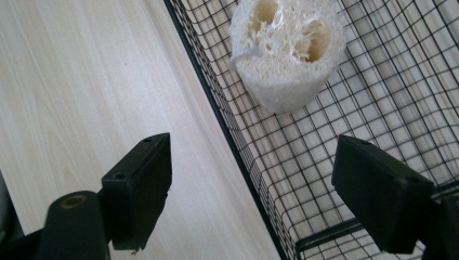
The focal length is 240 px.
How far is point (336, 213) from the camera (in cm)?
19.3
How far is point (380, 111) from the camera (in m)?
0.189
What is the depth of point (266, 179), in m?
0.203
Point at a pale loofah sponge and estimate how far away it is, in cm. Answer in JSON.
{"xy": [289, 40], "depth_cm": 12.0}
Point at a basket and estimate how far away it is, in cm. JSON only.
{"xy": [387, 102], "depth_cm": 18.8}
